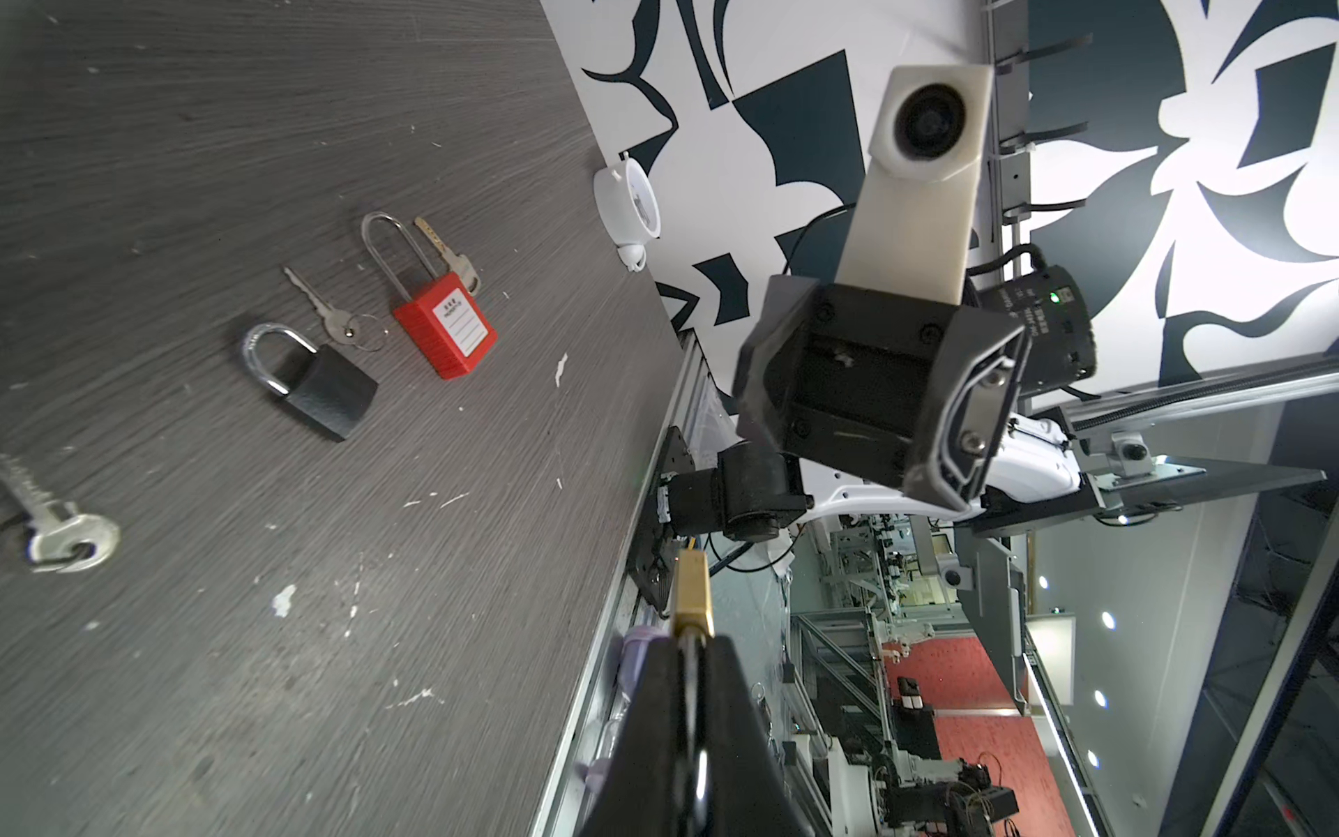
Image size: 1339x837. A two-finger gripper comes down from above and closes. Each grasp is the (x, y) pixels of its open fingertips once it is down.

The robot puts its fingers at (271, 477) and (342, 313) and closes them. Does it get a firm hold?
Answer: Yes

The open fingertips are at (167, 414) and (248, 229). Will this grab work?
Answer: No

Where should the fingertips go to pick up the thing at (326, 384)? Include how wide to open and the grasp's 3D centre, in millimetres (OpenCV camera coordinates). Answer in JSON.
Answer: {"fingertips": [[263, 430], [335, 334]], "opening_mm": 53, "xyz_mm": [-167, -9, 203]}

